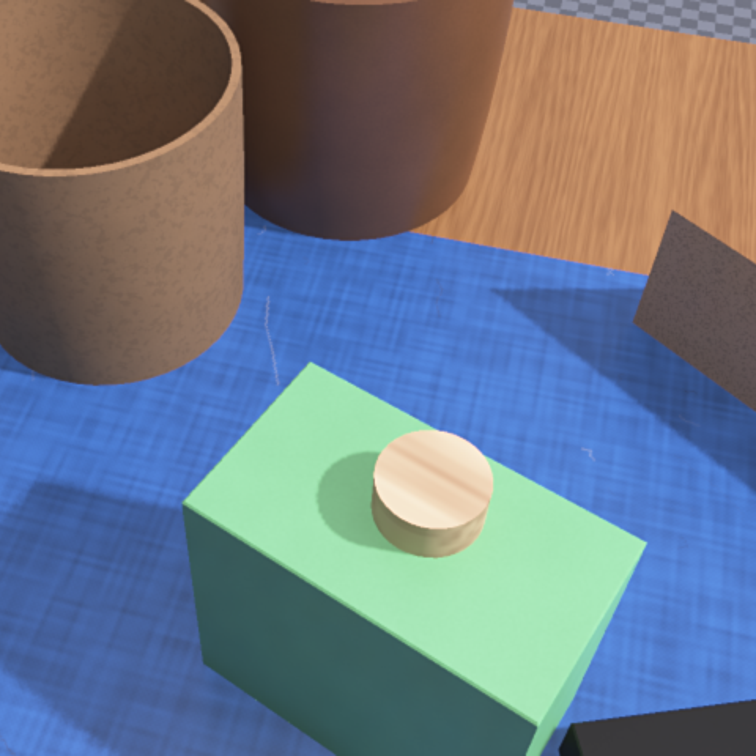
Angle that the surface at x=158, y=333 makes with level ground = 88 degrees
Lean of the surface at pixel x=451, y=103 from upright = 2 degrees
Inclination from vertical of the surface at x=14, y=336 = 3 degrees
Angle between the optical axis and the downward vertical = 39 degrees
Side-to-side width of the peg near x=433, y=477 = 0.9 inches
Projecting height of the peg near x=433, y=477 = 0.4 inches
